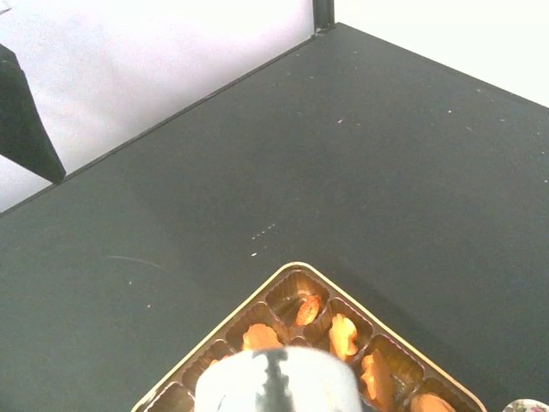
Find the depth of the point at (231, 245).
40.0 cm.
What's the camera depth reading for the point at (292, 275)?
31.7 cm.
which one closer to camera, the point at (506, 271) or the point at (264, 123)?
The point at (506, 271).
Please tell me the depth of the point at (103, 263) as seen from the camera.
41.2 cm.
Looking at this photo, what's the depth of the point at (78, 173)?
51.8 cm.
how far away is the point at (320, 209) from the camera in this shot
41.4 cm.
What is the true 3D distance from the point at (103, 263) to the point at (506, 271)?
41.1 cm.
